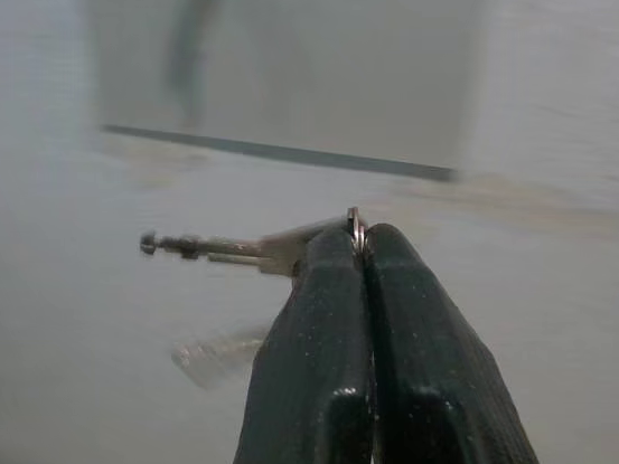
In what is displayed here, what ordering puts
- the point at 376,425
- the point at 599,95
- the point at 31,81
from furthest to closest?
the point at 31,81 → the point at 599,95 → the point at 376,425

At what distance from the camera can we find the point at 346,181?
331 mm

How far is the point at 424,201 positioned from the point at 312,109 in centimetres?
10.3

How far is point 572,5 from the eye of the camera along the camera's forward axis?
0.818 ft

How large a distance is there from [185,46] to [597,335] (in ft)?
1.191

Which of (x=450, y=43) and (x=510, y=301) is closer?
(x=450, y=43)

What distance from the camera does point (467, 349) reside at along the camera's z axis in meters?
0.063

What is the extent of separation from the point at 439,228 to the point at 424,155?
5.5 centimetres

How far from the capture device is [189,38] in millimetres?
325

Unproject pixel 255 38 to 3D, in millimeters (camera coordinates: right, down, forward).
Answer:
(-37, -133, 308)

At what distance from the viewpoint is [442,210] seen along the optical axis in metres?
0.318

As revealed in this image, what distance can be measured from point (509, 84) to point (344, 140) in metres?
0.111

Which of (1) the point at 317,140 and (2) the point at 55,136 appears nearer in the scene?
(1) the point at 317,140

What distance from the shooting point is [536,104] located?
274mm

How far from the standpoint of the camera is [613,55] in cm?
25.3

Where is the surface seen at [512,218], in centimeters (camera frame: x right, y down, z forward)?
(13.8, -0.9, 30.6)

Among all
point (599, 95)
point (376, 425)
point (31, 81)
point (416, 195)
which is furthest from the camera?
point (31, 81)

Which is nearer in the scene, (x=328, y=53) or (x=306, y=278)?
(x=306, y=278)

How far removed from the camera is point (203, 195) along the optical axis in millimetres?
375

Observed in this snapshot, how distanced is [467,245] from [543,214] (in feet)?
0.176

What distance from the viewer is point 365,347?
0.064 meters

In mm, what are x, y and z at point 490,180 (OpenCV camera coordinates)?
(121, -34, 300)

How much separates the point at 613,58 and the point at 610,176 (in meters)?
0.070
